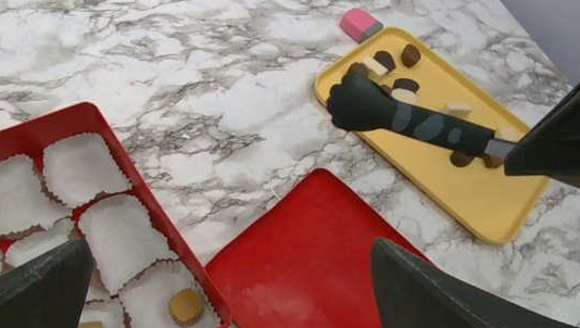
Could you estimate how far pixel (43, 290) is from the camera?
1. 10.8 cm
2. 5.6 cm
1. 10.8 cm
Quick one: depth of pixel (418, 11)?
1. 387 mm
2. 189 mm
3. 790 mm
3. 790 mm
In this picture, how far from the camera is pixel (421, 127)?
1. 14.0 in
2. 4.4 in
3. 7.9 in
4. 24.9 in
1. 14.0 in
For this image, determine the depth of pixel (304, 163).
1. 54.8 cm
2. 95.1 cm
1. 54.8 cm
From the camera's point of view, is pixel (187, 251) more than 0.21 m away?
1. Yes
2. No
1. Yes
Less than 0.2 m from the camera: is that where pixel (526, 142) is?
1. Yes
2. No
2. No
